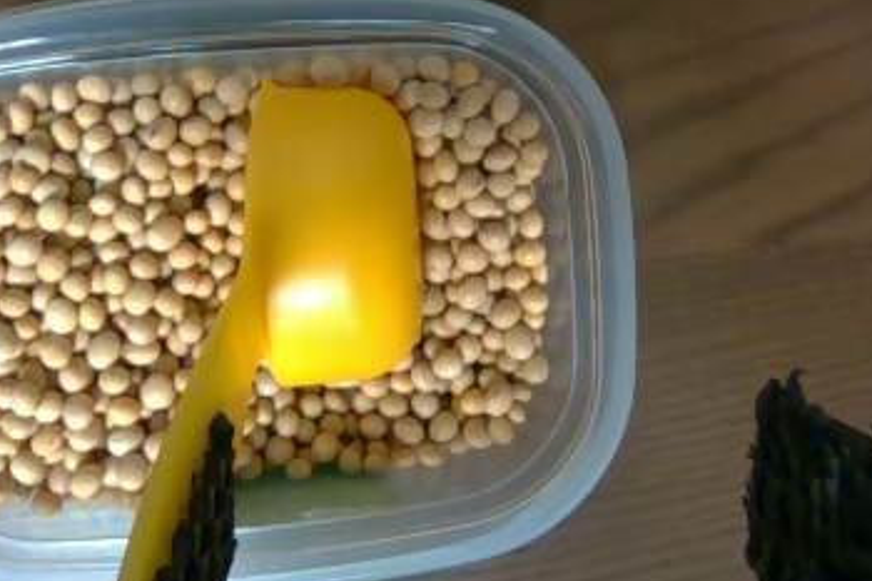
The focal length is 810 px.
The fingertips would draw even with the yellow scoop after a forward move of 2 inches.
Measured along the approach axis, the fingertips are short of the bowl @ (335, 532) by 2 inches.
